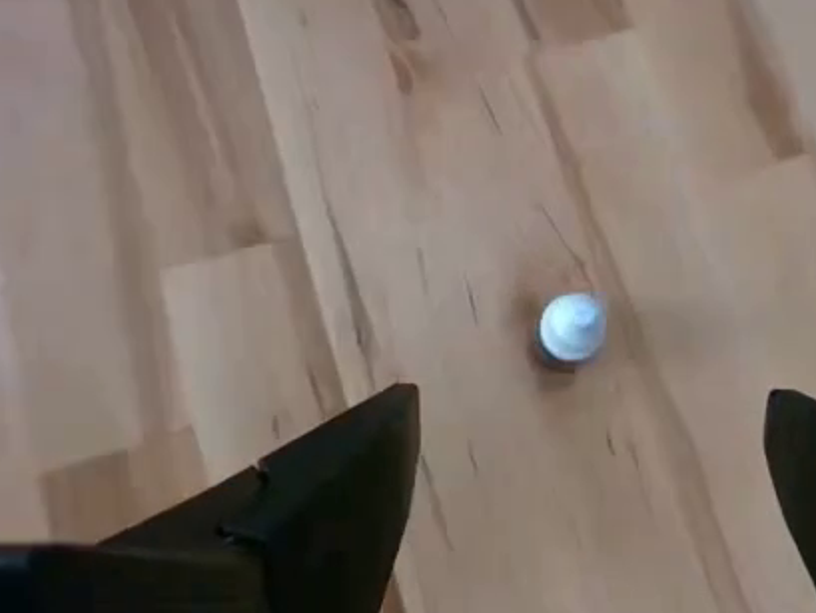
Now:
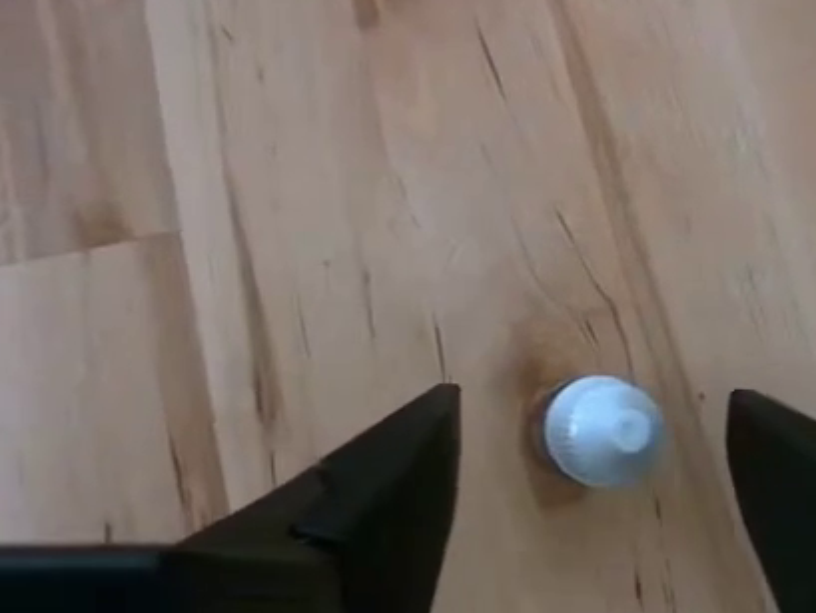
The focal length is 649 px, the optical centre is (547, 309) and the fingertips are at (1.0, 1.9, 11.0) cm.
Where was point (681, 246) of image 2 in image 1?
[624, 224]
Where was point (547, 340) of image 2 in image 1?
[539, 288]
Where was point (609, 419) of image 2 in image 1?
[570, 312]
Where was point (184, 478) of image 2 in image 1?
[317, 387]
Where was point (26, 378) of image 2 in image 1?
[214, 331]
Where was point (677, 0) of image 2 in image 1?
[612, 58]
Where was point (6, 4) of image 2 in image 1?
[180, 106]
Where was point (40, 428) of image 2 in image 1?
[226, 361]
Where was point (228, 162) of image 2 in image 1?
[325, 189]
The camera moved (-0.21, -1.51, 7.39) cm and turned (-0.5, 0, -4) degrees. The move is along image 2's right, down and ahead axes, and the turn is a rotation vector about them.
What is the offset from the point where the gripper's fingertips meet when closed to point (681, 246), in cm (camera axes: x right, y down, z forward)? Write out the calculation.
Same point in image 1: (624, 224)
Lens distortion: small
Corrected for the turn = (624, 224) rotated by (0.5, 0, 4) degrees = (630, 224)
Parallax in x = 630 - 681 = -51 px
Pixels from centre = 630 - 547 = 83 px
Depth = (focal length * move right - pixels from centre * move ahead) / parallax = (649 * (-0.21) - 83 * 7.39) / (-51) = (-136.29 - 613.37) / (-51) = -749.66 / (-51) = 14.7 cm
Right of the camera = (x - centre x) * depth / focal length = (681 - 547) * 14.7 / 649 = 3.0 cm
Down from the camera = (y - centre y) * depth / focal length = (246 - 309) * 14.7 / 649 = -1.4 cm
From the fingertips = (right, down, depth) - fingertips = (3.0, -1.4, 14.7) - (1.0, 1.9, 11.0) = (2.0, -3.3, 3.7) cm
Between the fingers? no
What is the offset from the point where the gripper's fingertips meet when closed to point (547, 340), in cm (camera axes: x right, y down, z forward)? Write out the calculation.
Same point in image 1: (539, 288)
Lens distortion: small
Corrected for the turn = (539, 288) rotated by (0.5, 0, 4) degrees = (541, 282)
Parallax in y = 282 - 340 = -58 px
Pixels from centre = 282 - 309 = -27 px
Depth = (focal length * move down - pixels from centre * move ahead) / parallax = (649 * (-1.51) - (-27) * 7.39) / (-58) = (-979.99 - (-199.53)) / (-58) = -780.46 / (-58) = 13.5 cm
Right of the camera = (x - centre x) * depth / focal length = (547 - 547) * 13.5 / 649 = 0.0 cm
Down from the camera = (y - centre y) * depth / focal length = (340 - 309) * 13.5 / 649 = 0.6 cm
From the fingertips = (right, down, depth) - fingertips = (0.0, 0.6, 13.5) - (1.0, 1.9, 11.0) = (-1.0, -1.3, 2.5) cm
Between the fingers? no
